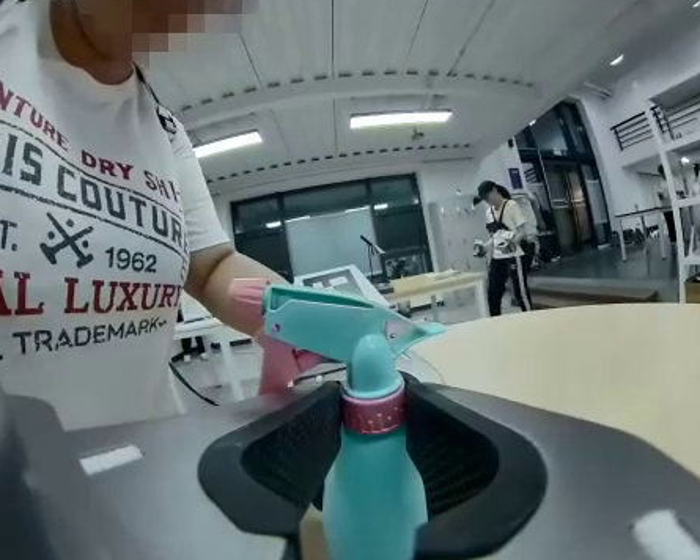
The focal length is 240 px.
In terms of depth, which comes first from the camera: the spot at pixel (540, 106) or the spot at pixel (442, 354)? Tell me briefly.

Closer: the spot at pixel (442, 354)

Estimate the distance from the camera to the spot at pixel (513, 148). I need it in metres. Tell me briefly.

3.78 m.

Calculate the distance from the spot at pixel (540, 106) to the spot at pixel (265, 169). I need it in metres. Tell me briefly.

Approximately 4.24 m.

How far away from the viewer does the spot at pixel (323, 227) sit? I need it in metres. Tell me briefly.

Looks like 4.23 m.

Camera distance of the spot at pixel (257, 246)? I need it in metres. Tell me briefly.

4.20 m.

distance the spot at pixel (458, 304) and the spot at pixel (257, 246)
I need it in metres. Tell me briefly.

It comes to 3.64 m.

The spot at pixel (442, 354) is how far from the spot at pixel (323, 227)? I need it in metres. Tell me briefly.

It's about 3.97 m.

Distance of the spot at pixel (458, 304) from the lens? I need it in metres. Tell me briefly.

Somewhere near 3.63 m.

